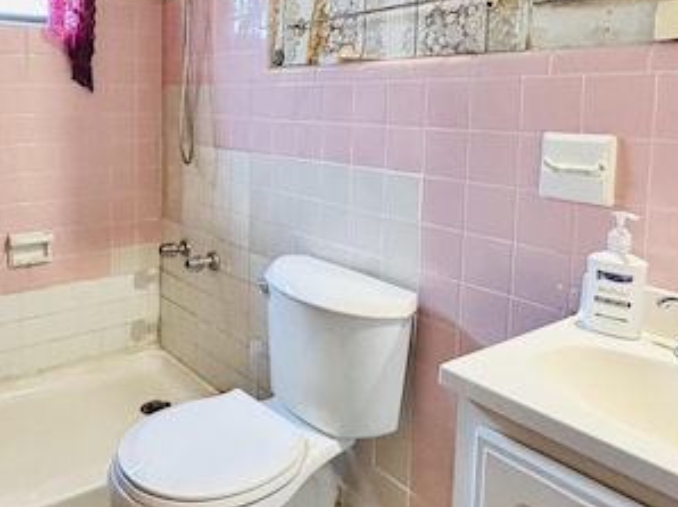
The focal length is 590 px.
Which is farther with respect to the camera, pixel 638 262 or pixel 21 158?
pixel 21 158

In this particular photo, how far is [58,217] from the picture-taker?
6.90ft

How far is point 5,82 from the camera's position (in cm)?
184

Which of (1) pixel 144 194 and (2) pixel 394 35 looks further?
(1) pixel 144 194

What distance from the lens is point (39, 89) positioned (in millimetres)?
1930

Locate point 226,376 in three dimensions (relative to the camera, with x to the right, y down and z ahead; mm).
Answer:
(-421, 427, 2201)

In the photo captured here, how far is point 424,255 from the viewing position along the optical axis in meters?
1.52

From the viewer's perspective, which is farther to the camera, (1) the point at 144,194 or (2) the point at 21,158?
(1) the point at 144,194

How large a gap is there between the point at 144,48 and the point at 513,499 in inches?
75.9

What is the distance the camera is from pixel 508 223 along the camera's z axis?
1.37 metres

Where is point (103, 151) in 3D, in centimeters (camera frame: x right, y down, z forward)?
(-92, -40, 217)

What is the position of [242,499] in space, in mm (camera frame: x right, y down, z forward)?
(-209, 477, 1275)

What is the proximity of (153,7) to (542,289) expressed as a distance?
1.72m

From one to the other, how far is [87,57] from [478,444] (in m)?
1.78

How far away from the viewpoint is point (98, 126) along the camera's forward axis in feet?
6.99

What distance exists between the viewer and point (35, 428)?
2.02 meters

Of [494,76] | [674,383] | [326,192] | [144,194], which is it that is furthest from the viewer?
[144,194]

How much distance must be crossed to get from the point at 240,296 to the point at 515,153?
42.3 inches

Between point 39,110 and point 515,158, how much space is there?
160 centimetres

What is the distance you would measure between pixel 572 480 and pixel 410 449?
775 mm

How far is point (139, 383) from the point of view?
7.70 ft

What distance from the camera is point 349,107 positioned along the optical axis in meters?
1.61

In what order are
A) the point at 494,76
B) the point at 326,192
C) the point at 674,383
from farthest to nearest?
the point at 326,192
the point at 494,76
the point at 674,383
